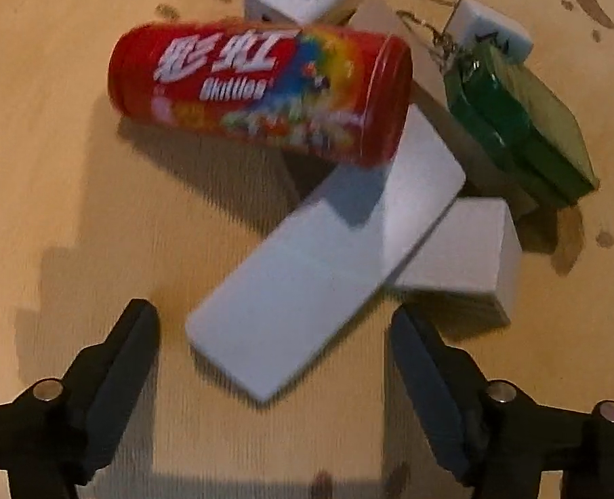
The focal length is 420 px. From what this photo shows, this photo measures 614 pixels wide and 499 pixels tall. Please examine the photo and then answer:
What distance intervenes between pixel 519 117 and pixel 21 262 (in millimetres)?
173

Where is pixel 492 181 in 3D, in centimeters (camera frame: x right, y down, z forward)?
(6.8, -2.3, 14.1)

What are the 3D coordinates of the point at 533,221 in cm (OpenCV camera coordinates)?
(9.6, -0.9, 15.8)

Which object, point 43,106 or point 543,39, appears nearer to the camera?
point 43,106

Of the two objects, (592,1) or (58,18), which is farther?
(592,1)

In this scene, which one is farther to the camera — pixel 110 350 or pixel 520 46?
pixel 520 46

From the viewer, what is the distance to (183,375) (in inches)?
4.97

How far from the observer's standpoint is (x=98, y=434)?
0.237ft

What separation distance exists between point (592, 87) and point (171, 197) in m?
0.228

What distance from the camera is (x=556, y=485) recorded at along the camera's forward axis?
13.7 centimetres

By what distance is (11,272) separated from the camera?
0.122 metres

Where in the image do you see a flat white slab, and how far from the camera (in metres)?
[326,273], 0.121 metres

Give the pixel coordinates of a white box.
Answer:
(465, 260)

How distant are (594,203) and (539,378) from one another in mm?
88

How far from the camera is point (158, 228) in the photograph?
134 mm

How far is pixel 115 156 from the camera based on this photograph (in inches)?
5.37

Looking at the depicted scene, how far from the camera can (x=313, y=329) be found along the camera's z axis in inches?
4.69

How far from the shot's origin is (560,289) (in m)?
0.154

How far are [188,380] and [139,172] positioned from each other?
0.073m
